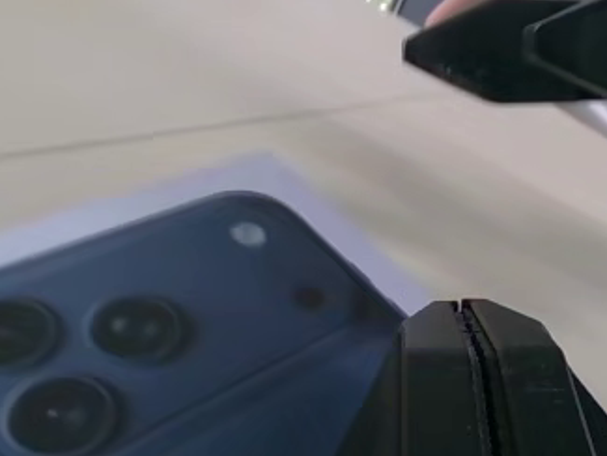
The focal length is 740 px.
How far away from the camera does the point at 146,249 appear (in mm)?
176

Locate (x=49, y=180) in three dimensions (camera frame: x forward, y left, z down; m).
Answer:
(0.221, 0.071, -0.013)

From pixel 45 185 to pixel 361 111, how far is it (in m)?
0.211

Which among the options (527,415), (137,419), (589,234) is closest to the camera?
(527,415)

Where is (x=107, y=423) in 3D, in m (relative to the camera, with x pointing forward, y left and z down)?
(0.133, 0.034, 0.035)

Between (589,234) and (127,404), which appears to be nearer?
(127,404)

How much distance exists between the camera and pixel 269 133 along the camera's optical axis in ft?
1.051

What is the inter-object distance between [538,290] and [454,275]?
0.042 m

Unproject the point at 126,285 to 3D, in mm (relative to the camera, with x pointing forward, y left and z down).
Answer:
(162, 37, 12)

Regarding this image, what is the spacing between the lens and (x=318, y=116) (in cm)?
36.2

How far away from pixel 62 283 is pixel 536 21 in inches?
4.35

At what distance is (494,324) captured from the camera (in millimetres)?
82

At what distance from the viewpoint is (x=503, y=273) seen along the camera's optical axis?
0.283 metres

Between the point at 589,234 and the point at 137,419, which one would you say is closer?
the point at 137,419

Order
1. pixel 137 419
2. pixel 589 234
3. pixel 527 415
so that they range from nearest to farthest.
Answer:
1. pixel 527 415
2. pixel 137 419
3. pixel 589 234

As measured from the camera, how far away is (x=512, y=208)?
0.352m

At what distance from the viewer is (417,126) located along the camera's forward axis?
0.410 m

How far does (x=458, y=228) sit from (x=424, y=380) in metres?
0.242

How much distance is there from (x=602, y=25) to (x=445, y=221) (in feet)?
0.571

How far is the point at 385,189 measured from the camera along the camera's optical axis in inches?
12.32

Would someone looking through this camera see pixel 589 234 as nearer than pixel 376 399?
No

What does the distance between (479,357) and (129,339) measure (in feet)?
0.267

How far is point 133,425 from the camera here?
0.133 meters
